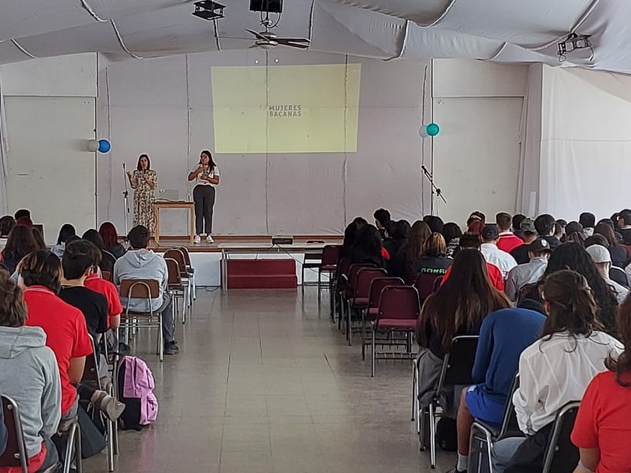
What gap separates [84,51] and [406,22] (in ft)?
20.2

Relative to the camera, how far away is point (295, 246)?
1512 centimetres

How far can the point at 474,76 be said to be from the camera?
16.4 m

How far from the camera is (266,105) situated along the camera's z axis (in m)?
16.9

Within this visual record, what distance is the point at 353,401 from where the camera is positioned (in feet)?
20.4

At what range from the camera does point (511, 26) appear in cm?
890

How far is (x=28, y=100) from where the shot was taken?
15.8m

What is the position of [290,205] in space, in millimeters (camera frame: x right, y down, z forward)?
(-482, -585, 17202)

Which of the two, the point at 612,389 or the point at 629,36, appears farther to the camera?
the point at 629,36

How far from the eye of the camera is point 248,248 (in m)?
14.4

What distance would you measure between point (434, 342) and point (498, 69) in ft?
40.9

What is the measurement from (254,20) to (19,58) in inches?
148

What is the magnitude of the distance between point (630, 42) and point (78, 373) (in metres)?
6.71

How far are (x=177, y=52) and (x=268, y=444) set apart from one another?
11.8m

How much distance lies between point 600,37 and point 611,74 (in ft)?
19.1

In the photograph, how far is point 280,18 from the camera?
41.3 feet

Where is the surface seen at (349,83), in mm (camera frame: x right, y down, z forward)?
(620, -2842, 16908)

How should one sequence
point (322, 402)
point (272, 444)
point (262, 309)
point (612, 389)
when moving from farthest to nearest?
point (262, 309)
point (322, 402)
point (272, 444)
point (612, 389)

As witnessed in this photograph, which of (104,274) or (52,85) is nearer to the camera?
(104,274)

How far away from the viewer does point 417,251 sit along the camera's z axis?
773cm

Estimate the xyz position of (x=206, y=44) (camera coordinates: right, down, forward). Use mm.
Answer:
(-1767, -3114, 14724)

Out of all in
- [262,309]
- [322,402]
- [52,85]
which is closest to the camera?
[322,402]

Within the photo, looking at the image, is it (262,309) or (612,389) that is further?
(262,309)
